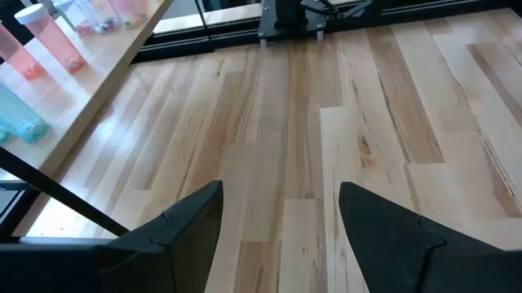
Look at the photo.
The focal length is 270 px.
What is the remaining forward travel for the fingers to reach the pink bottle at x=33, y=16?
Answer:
0.183 metres
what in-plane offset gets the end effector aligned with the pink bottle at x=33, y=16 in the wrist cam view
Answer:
Left by 0.231 metres and up by 0.089 metres
